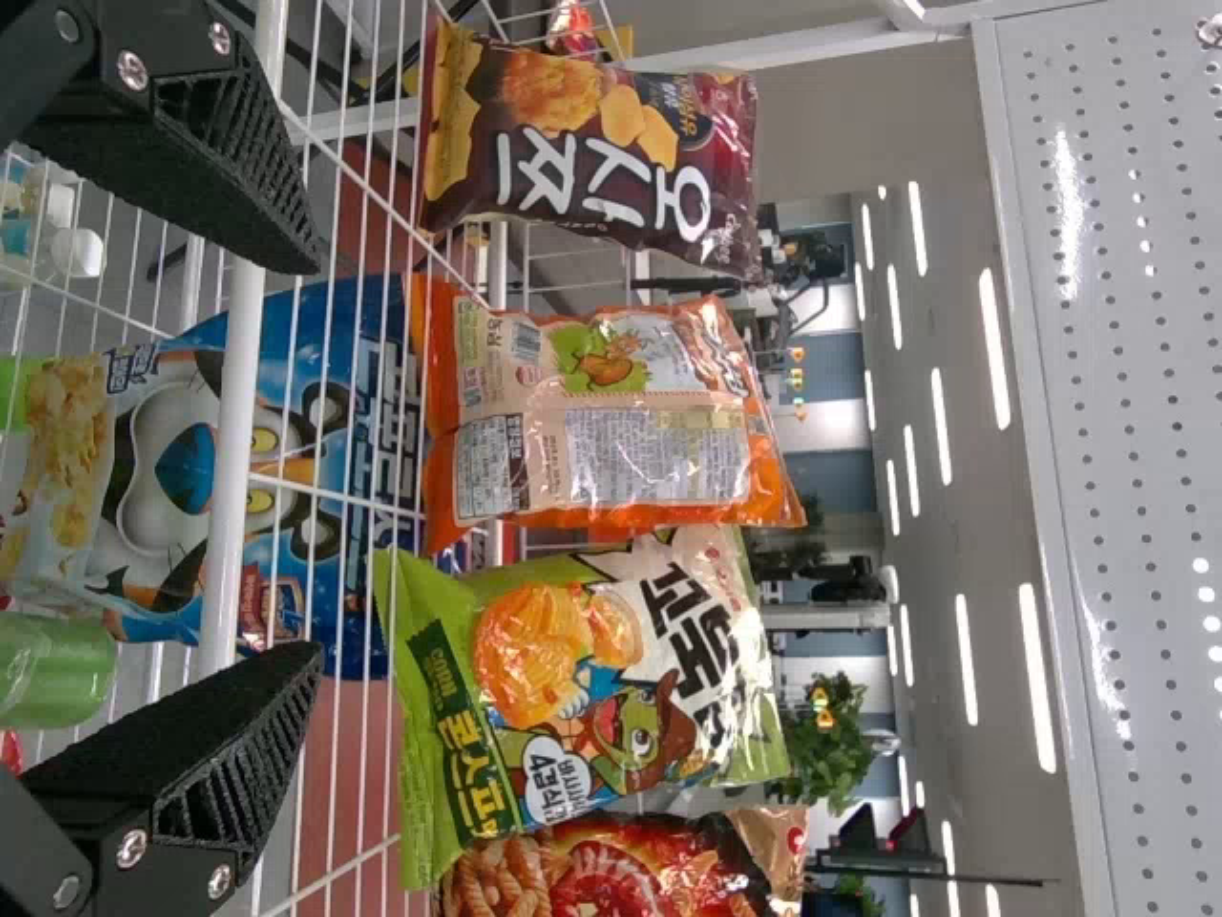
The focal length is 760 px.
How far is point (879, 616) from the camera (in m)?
3.636
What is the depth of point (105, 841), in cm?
8.7
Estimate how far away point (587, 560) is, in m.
0.442
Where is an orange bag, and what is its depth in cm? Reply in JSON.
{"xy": [621, 419], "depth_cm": 42.4}
